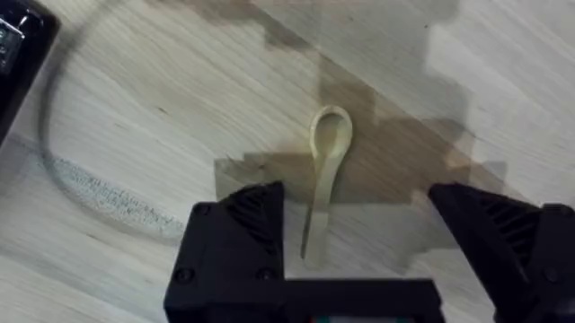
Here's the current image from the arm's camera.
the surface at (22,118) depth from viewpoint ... 19.2 cm
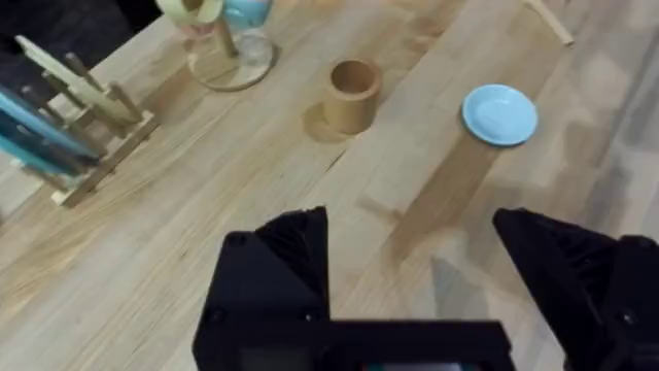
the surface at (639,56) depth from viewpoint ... 45.2 cm
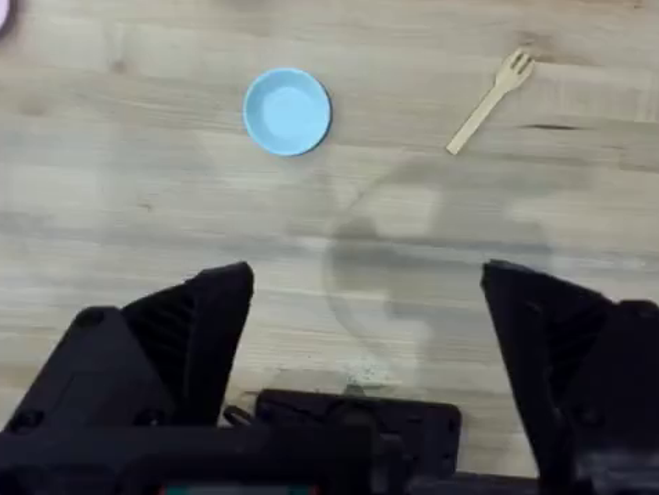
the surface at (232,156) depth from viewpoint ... 48.0 cm
